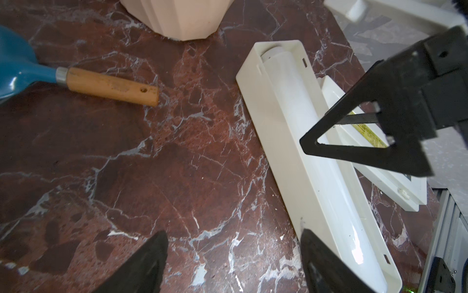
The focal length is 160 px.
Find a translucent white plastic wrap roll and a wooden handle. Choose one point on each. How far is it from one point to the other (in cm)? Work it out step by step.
Translucent white plastic wrap roll: at (343, 221), depth ≈ 20.3 cm
Wooden handle: at (85, 81), depth ≈ 16.0 cm
Difference across the image ≈ 31.7 cm
Depth difference = 20.3 - 16.0 = 4.3 cm
Total distance = √(difference across the image² + depth difference²) = √(31.7² + 4.3²) = 32.0 cm
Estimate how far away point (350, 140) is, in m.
0.302
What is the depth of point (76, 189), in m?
0.158
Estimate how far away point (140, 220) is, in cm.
17.2
